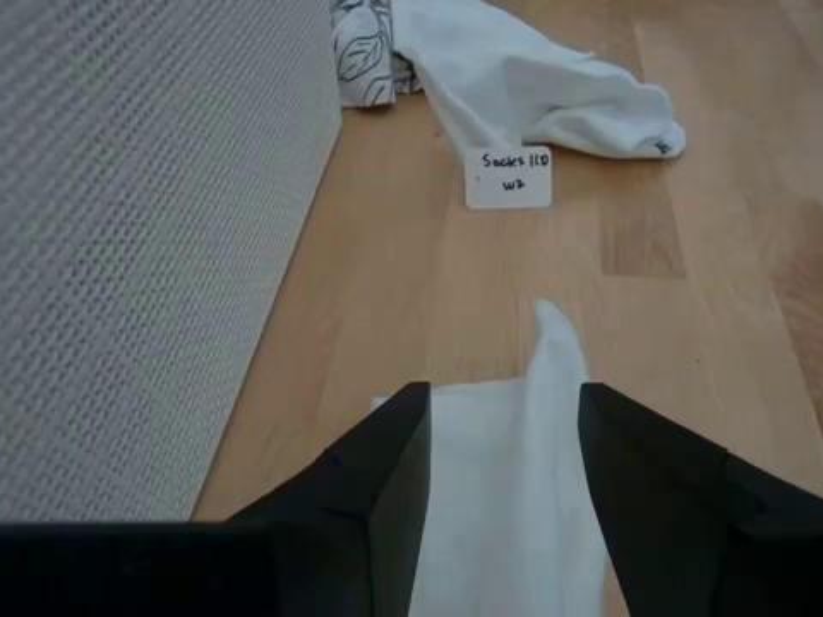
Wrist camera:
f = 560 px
The cloth at <511, 557> is at a depth of 186 millimeters.
To fit around the paper tag, the fingers should spread 35 millimeters.
Based on the photo, the length of the paper tag is estimated at 49 millimeters.
